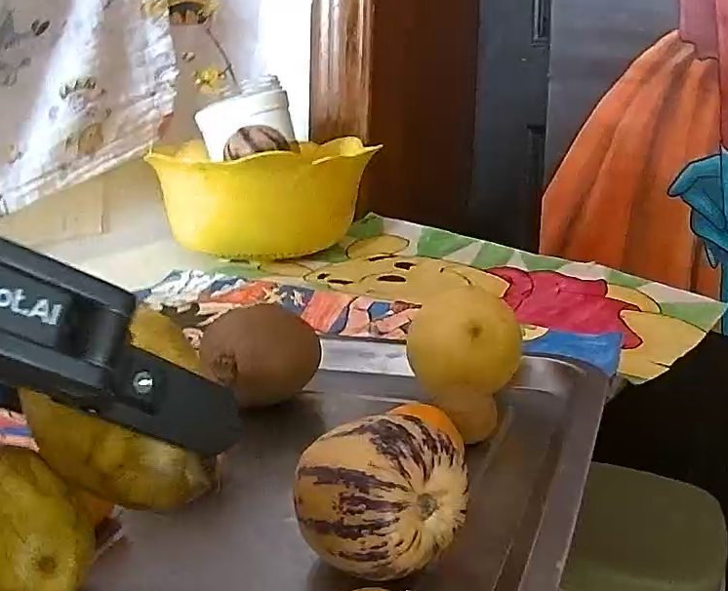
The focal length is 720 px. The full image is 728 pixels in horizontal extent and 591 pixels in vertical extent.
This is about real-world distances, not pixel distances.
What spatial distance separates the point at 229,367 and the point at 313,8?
1.784 ft

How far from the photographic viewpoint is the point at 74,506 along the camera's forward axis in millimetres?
191

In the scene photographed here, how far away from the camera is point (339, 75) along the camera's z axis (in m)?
0.744

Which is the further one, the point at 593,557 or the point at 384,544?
the point at 593,557

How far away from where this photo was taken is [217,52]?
0.703 metres

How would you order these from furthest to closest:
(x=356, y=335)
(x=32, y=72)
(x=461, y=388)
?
(x=32, y=72)
(x=356, y=335)
(x=461, y=388)

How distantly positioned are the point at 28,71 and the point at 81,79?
0.049m

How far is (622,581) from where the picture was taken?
24.28 inches

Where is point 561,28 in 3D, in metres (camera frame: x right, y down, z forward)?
(0.229, -0.331, 0.818)

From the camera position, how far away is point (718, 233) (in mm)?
759

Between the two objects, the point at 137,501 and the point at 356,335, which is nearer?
the point at 137,501

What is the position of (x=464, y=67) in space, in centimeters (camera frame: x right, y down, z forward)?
(12.0, -28.8, 87.6)

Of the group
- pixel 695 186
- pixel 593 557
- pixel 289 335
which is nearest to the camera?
pixel 289 335

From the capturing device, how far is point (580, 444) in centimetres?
26.7

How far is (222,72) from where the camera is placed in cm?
68.0

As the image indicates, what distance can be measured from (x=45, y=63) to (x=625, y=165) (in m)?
0.620

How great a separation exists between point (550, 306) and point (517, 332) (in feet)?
0.728

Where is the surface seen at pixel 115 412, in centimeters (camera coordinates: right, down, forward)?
(-5.1, 2.2, 14.1)

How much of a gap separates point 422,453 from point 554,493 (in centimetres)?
6.1

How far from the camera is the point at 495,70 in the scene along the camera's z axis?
2.892 feet

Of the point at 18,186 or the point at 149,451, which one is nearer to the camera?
the point at 149,451

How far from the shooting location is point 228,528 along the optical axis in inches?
9.51

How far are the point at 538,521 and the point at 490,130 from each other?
74.6 centimetres
